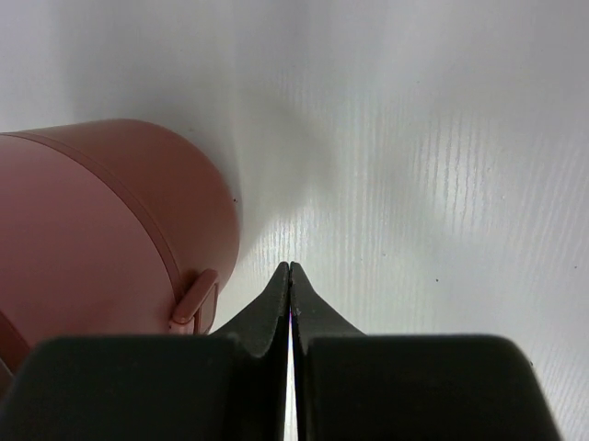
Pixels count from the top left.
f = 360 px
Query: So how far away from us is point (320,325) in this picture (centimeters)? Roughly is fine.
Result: Roughly 8 centimeters.
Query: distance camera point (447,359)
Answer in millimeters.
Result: 33 millimeters or so.
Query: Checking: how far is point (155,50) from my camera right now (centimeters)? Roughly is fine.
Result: About 22 centimeters.
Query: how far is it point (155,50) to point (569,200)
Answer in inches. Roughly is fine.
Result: I get 10 inches.
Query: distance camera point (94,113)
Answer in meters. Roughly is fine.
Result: It's 0.25 meters away.
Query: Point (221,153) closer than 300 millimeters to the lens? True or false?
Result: True
